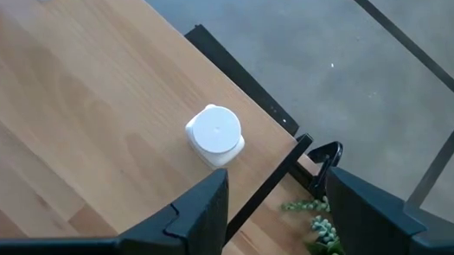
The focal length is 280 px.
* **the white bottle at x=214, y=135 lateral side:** Left.
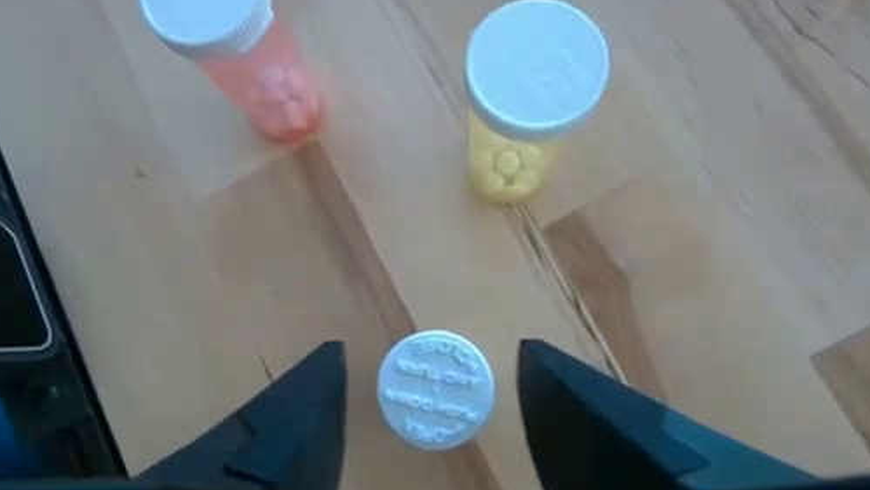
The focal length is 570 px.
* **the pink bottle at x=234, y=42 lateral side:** Left.
